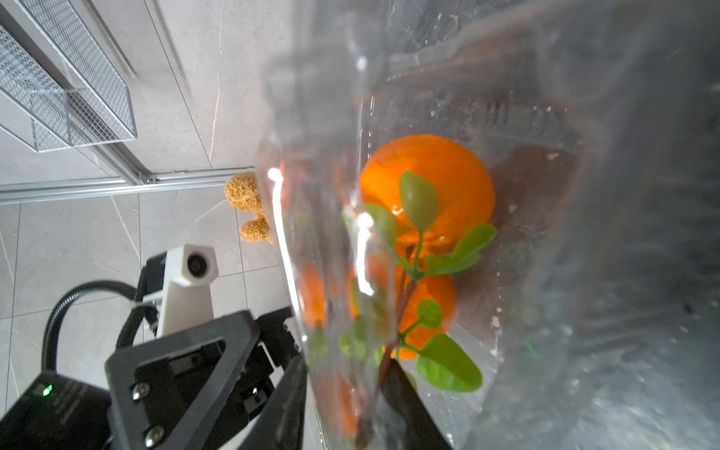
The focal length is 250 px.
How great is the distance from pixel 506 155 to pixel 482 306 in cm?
7.9

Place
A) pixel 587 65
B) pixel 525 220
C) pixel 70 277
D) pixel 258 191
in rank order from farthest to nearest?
pixel 70 277 → pixel 258 191 → pixel 525 220 → pixel 587 65

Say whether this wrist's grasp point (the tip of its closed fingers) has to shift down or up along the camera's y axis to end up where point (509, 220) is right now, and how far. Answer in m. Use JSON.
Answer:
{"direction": "up", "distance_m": 0.053}

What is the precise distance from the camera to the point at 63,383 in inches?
6.07

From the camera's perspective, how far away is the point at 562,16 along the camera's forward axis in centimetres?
9.2

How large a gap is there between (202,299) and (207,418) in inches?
4.08

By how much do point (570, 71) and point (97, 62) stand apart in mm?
573

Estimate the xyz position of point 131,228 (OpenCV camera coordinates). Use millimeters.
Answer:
(-590, 7, 690)

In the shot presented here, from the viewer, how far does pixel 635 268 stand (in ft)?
0.273

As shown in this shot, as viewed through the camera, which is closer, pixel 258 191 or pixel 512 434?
pixel 512 434

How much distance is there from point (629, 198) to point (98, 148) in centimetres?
78.6

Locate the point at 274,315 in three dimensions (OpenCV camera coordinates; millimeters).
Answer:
(-66, 77, 230)

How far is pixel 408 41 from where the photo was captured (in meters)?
0.173

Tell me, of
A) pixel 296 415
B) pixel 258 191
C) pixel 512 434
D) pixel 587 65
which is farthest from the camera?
pixel 258 191

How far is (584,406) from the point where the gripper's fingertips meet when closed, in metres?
0.098

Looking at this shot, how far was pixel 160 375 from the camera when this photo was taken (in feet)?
0.426

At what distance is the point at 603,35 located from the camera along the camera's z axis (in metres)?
0.083

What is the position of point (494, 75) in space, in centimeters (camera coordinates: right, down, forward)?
(7.0, -6.7, 12.0)

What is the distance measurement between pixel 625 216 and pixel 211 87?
59.3 cm

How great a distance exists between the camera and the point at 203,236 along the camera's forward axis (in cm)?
73.5

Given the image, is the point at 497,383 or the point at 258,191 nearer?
the point at 497,383

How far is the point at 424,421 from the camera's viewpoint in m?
0.064

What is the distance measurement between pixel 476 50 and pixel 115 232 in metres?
0.886

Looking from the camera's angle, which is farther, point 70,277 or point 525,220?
point 70,277

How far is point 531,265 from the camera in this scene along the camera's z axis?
11.5 cm

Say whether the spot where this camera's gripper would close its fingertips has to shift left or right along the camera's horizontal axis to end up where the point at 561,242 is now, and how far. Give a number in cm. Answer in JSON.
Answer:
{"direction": "right", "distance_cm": 8.7}

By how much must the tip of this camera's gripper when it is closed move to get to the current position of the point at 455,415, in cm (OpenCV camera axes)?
(7.7, 7.6, 8.5)
